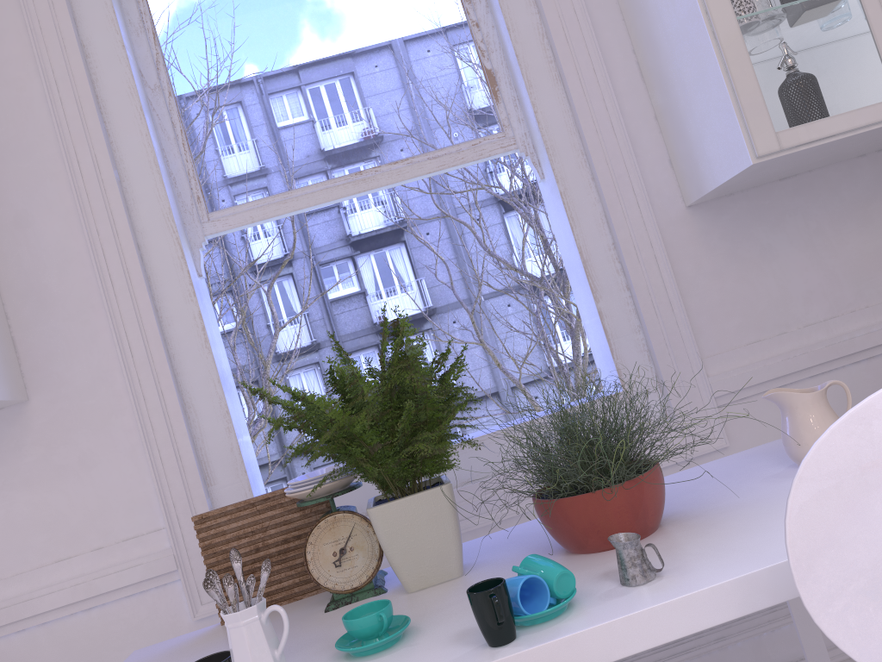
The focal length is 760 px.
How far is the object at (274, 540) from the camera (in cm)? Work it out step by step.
Edges: (191, 518), (321, 517)
Physical span ≈ 28.0 cm
Span in the image = √((321 − 191)² + (518 − 517)²) = 130 px
Depth = focal length × physical span / span in the image = 760 × 28.0 / 130 = 163.7 cm
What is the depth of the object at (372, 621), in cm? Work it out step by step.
Edges: (335, 646), (410, 619)
Physical span ≈ 12.3 cm
Span in the image = √((410 − 335)² + (646 − 619)²) = 80 px
Depth = focal length × physical span / span in the image = 760 × 12.3 / 80 = 116.8 cm
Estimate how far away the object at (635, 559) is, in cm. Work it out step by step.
Edges: (624, 532), (639, 585)
Physical span ≈ 8.1 cm
Span in the image = √((639 − 624)² + (585 − 532)²) = 55 px
Depth = focal length × physical span / span in the image = 760 × 8.1 / 55 = 111.9 cm
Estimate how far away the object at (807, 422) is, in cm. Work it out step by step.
Edges: (781, 428), (851, 399)
Physical span ≈ 14.5 cm
Span in the image = √((851 − 781)² + (428 − 399)²) = 76 px
Depth = focal length × physical span / span in the image = 760 × 14.5 / 76 = 145.0 cm
